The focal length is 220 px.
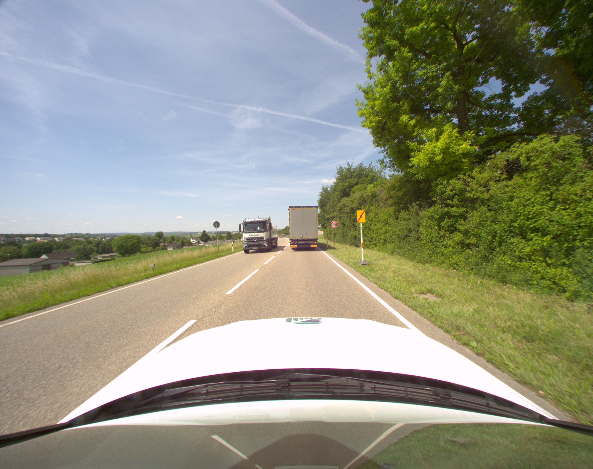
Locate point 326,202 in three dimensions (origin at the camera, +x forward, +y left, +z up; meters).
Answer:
(50.20, -5.88, 6.78)

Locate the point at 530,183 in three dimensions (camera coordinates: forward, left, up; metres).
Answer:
(5.63, -5.83, 1.24)

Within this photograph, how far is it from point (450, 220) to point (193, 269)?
12.1 meters

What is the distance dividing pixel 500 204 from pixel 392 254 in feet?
20.3

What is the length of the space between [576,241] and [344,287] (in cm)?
492

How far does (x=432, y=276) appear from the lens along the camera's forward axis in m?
6.79

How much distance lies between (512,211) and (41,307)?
40.4ft

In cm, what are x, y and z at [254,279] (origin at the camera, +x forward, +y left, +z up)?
(754, 156, -157)

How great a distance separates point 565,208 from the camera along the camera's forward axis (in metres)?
4.93

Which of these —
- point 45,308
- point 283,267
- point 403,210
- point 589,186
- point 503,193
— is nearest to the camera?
point 589,186

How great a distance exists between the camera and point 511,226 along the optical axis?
6115 mm

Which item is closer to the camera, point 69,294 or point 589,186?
point 589,186

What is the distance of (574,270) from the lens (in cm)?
451

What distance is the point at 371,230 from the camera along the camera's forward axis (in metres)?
17.3

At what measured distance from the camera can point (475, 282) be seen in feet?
18.9

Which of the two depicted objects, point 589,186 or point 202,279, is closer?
point 589,186

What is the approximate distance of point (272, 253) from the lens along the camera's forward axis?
18072 mm

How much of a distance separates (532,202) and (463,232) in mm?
2927

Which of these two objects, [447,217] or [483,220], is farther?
[447,217]

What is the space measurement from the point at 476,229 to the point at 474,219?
0.47 meters

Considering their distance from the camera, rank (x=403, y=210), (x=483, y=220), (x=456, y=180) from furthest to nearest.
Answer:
(x=403, y=210)
(x=456, y=180)
(x=483, y=220)

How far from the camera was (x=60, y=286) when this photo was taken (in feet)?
27.1

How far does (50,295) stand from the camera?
7481 mm
